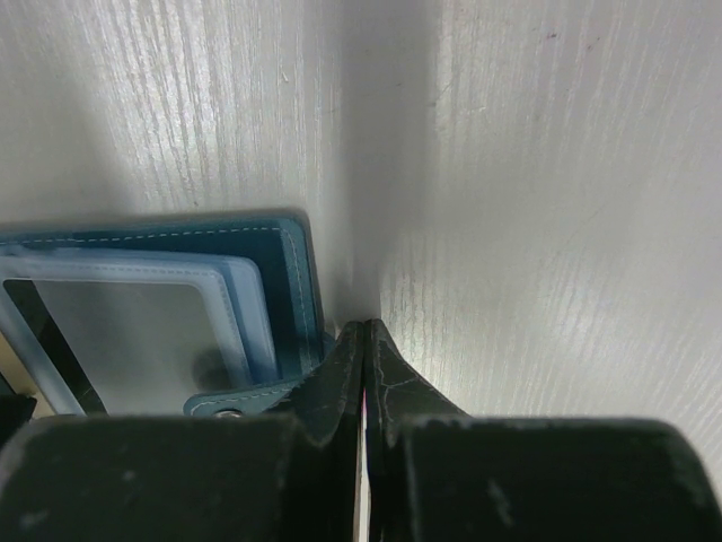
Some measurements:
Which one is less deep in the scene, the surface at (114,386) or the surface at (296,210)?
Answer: the surface at (296,210)
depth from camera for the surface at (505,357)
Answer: 15.9 centimeters
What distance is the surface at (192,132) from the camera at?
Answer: 11.2 centimeters
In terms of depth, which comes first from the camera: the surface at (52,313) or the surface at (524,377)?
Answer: the surface at (52,313)
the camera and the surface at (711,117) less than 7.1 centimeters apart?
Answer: no
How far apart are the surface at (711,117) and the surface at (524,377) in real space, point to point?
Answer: 9.4 centimeters
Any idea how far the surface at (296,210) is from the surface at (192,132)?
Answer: 3.0 centimeters
